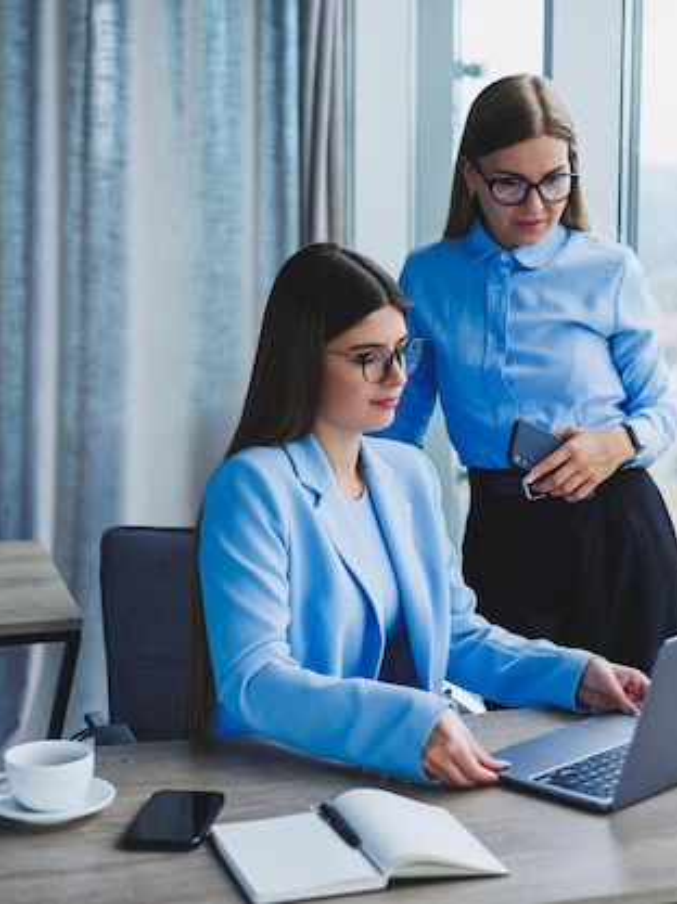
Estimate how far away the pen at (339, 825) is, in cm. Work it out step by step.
Edges: (319, 804), (360, 846)
True size across the view ~ 5.9 cm
Apparent size = sqrt((360 - 319)**2 + (846 - 804)**2) = 59 px
Focal length ~ 1540 px
Depth = focal length * true size / apparent size = 1540 * 5.9 / 59 = 154.0 cm
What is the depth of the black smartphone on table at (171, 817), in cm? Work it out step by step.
Edges: (119, 845), (224, 795)
True size across the view ~ 11.9 cm
Apparent size = sqrt((224 - 119)**2 + (845 - 795)**2) = 116 px
Depth = focal length * true size / apparent size = 1540 * 11.9 / 116 = 158.0 cm
